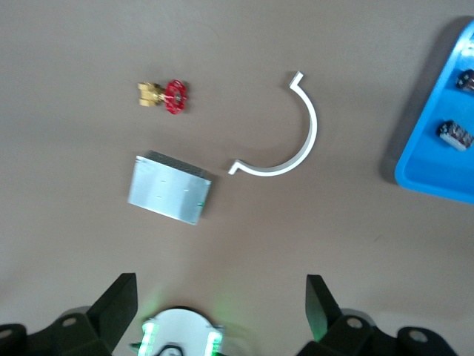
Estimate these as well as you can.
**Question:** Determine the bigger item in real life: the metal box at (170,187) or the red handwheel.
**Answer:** the metal box

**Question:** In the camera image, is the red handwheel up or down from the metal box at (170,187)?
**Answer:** up

